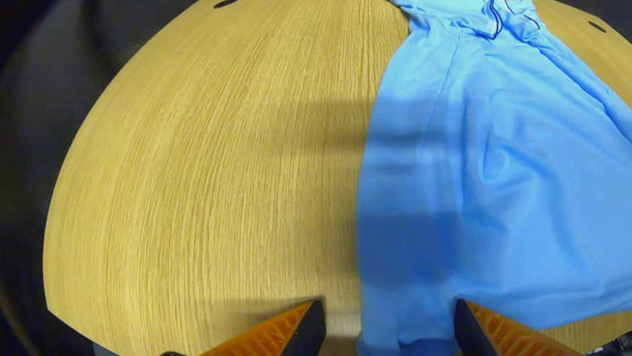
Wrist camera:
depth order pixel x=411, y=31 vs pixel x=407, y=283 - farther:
Pixel x=411, y=31
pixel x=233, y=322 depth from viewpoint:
14.9 cm
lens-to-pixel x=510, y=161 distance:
15.8 cm
